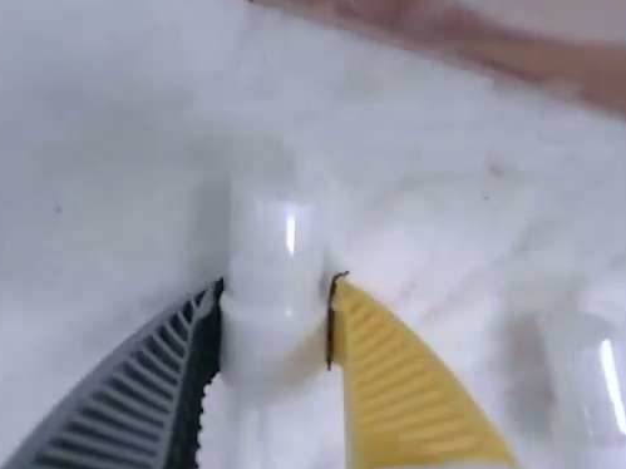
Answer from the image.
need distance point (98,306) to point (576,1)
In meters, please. It's about 0.118 m.
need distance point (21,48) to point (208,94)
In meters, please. It's about 0.036 m.
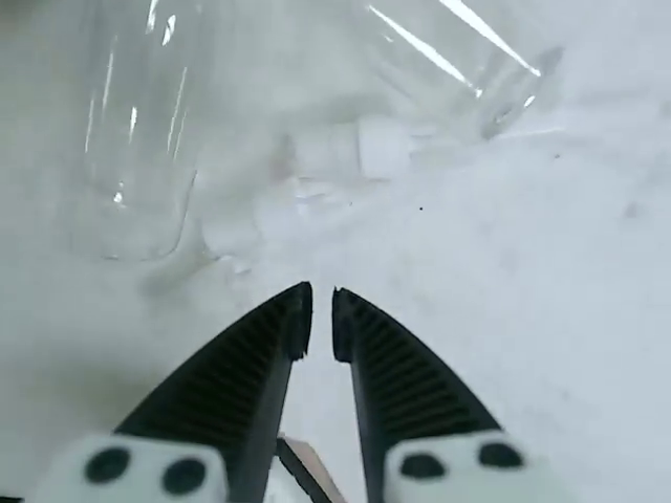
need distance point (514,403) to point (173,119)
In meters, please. It's about 0.199 m.
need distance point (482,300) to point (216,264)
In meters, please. It's about 0.117 m.
